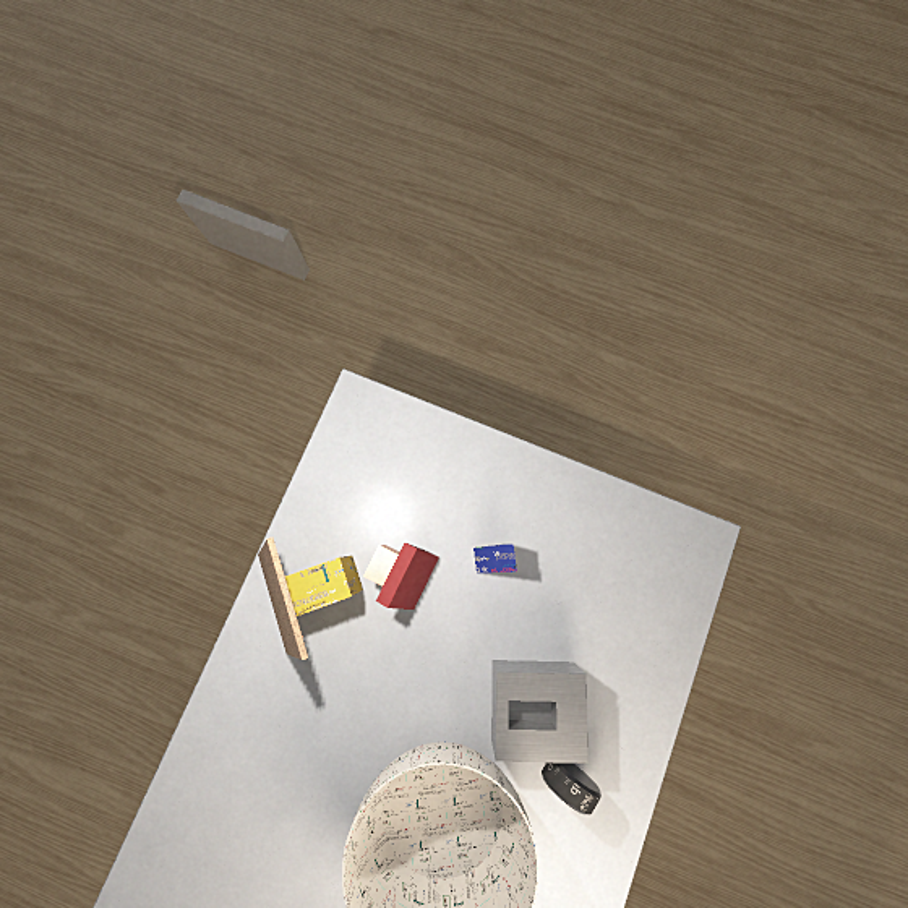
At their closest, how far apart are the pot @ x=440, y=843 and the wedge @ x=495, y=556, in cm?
25 centimeters
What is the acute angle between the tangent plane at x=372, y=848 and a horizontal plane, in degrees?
69°
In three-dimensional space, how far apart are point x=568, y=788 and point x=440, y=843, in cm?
23 centimeters
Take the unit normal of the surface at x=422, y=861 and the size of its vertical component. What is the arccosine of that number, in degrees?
0°
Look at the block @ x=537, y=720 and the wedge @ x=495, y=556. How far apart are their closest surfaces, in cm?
14 centimeters
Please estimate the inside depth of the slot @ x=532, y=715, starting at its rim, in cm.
4 centimeters
